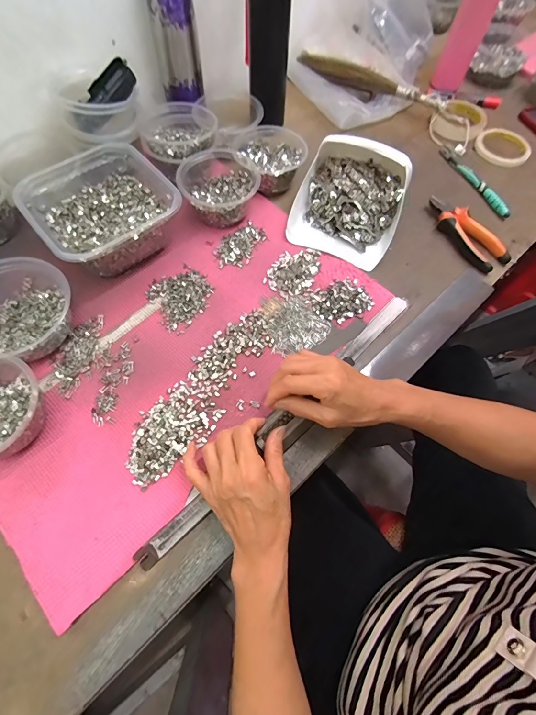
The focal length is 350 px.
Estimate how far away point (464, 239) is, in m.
0.524
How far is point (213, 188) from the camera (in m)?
0.492
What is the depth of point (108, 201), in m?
0.445
